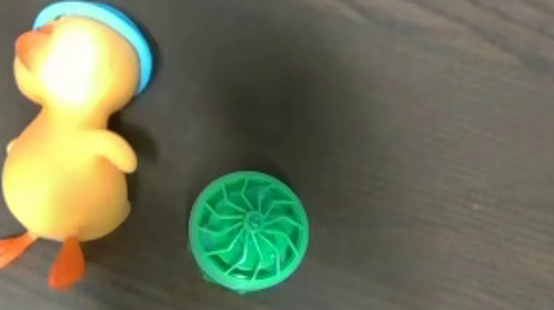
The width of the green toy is 5.0 cm.
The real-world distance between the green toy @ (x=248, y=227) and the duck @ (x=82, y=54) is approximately 9.8 cm.
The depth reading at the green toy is 26.0 cm.
